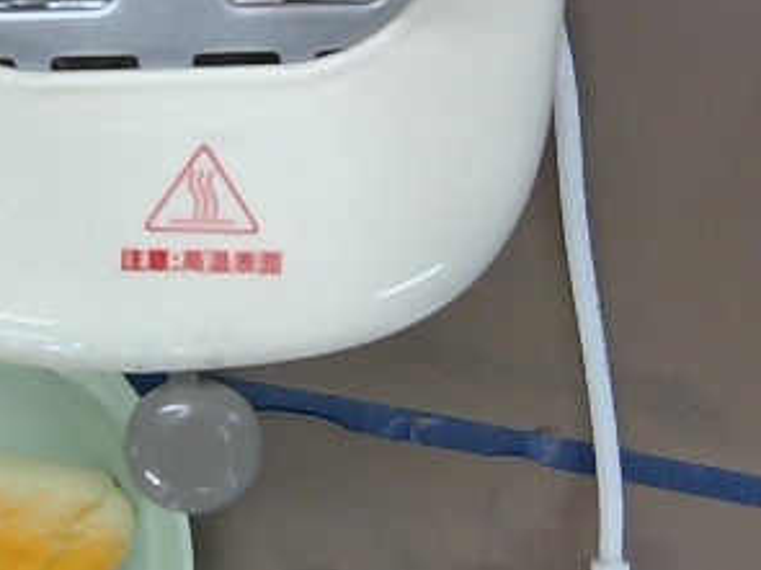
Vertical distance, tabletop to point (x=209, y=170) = 0.16 metres
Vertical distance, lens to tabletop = 0.34 metres
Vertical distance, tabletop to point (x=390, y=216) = 0.16 metres
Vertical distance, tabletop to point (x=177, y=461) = 0.14 metres
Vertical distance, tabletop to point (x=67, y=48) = 0.15 metres
